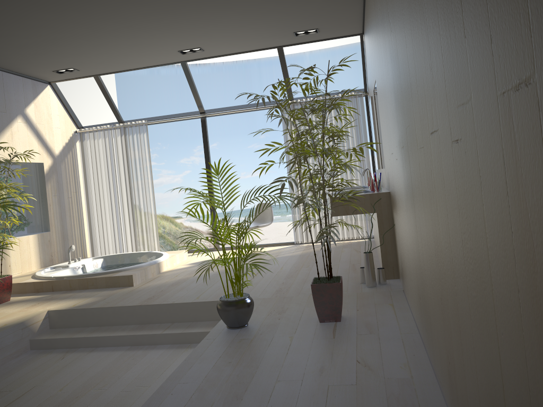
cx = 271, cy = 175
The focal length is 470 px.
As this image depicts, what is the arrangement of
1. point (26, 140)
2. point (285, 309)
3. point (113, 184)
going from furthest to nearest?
point (113, 184), point (26, 140), point (285, 309)

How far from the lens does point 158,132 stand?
16.7m

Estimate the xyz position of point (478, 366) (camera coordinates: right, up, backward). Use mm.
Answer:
(548, -507, -1244)

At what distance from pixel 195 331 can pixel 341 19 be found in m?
3.77

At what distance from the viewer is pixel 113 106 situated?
7172 millimetres

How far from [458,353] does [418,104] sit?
0.91 metres

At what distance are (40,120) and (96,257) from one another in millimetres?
2086

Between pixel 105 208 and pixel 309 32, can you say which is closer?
pixel 309 32

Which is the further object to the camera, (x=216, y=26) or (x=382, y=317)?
(x=216, y=26)

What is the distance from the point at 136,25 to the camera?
4.94 meters

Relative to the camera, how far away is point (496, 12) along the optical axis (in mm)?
796

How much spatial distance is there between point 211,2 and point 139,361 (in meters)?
3.26

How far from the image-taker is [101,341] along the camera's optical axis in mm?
3934

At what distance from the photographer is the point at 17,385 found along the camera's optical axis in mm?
3299

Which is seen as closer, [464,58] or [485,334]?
[464,58]

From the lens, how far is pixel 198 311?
13.3ft

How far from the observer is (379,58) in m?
3.65

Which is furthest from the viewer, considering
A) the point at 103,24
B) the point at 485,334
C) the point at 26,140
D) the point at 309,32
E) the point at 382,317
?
the point at 26,140

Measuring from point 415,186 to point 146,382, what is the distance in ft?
7.22

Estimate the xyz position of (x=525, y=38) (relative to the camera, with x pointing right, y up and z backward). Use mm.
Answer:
(369, 199, -680)

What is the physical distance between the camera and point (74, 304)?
445 cm

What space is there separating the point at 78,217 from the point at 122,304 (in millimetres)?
3469

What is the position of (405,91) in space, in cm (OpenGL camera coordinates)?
(63, 39, -219)
